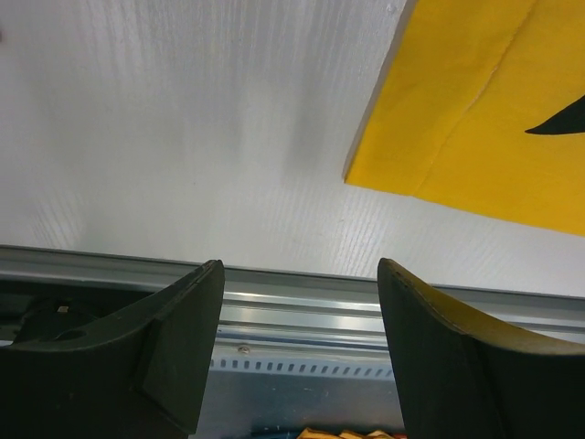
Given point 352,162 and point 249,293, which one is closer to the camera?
point 352,162

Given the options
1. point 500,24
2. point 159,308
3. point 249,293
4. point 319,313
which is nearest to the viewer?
point 159,308

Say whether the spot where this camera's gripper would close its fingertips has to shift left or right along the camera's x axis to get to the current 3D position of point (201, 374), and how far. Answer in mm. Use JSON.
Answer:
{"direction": "left", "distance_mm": 33}

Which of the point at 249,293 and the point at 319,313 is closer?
the point at 249,293

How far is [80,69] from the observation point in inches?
5.92

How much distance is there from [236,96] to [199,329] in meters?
0.101

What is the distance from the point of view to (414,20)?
0.138 m

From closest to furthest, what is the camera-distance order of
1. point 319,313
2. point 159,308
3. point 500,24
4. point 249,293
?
point 159,308, point 500,24, point 249,293, point 319,313

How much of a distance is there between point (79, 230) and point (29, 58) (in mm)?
105

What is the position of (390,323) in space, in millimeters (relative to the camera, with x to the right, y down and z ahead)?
(33, 37, 126)

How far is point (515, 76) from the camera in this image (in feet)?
0.500

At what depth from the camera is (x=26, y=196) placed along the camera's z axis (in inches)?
7.86

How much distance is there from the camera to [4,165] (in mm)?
185

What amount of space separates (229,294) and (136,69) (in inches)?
6.57

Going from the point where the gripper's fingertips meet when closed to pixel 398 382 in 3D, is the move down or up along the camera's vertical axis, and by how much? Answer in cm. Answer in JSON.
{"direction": "down", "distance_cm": 3.4}

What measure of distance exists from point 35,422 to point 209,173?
14.9 centimetres

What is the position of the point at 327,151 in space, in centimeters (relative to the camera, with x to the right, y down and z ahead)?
(1.5, -3.5, 18.0)

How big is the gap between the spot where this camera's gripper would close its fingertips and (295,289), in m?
0.121

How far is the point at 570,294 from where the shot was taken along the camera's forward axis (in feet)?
0.898

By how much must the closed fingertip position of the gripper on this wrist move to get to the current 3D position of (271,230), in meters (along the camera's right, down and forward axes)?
(-0.017, -0.012, 0.072)

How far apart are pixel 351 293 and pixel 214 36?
19.7cm

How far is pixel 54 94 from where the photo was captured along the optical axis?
15.8 cm

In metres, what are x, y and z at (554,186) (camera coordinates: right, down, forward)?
(0.140, -0.019, 0.193)

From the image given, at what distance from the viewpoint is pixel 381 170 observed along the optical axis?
0.187 meters

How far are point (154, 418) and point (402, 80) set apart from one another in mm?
151

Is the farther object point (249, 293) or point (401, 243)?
point (249, 293)

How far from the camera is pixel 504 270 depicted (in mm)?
250
